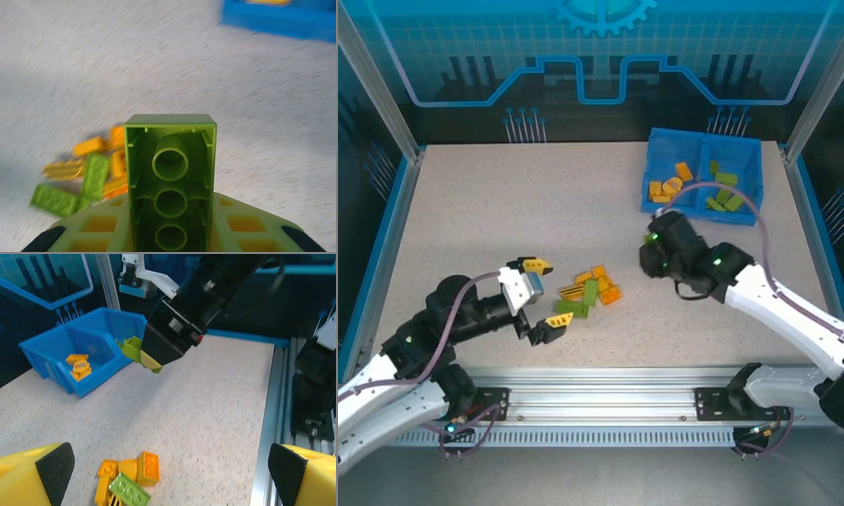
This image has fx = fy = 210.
Q: Assess if the blue bin located at 79,388 is at a larger distance from the camera than the point at 276,290. Yes or no?
A: No
Q: How far into the scene is the point at 110,477, counting from the camera? Round it. Say it as you would aloud.
A: Thirty-four centimetres
Q: Which of these two is further from the camera: the point at 241,302, the point at 198,309?
A: The point at 241,302
